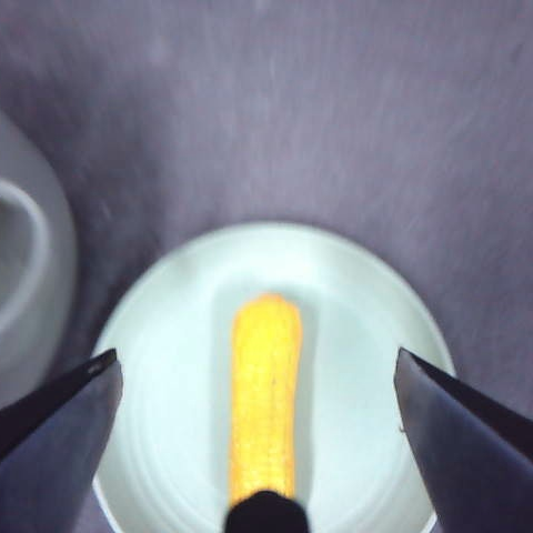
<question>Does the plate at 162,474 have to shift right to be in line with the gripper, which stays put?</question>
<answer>yes</answer>
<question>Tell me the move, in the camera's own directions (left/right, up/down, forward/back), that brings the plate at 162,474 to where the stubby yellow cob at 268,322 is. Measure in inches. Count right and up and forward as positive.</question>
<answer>(+2.3, +3.4, -0.5)</answer>
